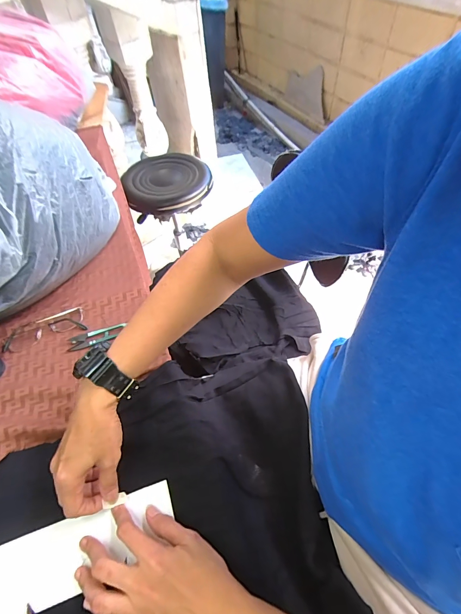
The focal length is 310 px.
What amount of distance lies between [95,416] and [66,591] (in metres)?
0.183

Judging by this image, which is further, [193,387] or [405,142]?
[193,387]

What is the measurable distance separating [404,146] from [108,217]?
1.882 ft

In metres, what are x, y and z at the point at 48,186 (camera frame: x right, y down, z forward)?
(-0.277, -0.184, 0.475)

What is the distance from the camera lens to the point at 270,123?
221.1 centimetres

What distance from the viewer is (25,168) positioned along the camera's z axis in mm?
448

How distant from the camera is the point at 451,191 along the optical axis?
17.8 centimetres

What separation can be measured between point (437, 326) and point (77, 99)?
0.993 metres

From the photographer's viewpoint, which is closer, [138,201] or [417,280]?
[417,280]

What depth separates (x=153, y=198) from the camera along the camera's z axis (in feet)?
3.252

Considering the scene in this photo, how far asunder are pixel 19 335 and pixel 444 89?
0.600 m

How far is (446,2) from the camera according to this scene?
120.5 centimetres

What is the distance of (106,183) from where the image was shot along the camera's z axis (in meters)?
0.696

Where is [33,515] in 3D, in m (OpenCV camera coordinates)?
(-0.231, 0.245, 0.366)

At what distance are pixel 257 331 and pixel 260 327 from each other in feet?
0.053

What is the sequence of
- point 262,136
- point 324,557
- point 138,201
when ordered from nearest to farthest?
point 324,557 < point 138,201 < point 262,136

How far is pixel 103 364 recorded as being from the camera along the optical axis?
1.073ft

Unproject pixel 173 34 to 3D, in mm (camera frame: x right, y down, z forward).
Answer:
(-221, -1049, 1199)

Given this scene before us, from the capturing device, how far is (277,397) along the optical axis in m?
0.509

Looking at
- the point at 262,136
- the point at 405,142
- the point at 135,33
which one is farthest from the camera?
the point at 262,136

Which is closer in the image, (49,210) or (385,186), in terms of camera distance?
(385,186)

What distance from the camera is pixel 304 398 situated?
49.3 cm

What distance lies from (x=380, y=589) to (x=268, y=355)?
363 mm
